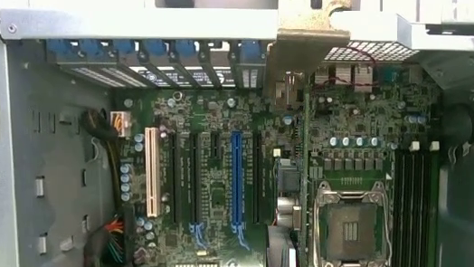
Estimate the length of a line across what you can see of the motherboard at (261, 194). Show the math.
Actual span ≈ 31.7 cm
Edges: (121, 195), (436, 194)
Span in pixels = sqrt((436 - 121)^2 + (195 - 194)^2) = 315 px
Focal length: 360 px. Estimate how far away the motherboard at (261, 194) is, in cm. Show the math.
Depth = focal length * actual span / span in pixels = 360 * 31.7 / 315 = 36.2 cm
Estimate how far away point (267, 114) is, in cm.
35.3
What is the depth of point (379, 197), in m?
0.360
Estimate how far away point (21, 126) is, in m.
0.213
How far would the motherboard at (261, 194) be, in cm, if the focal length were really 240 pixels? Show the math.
Depth = focal length * actual span / span in pixels = 240 * 31.7 / 315 = 24.2 cm
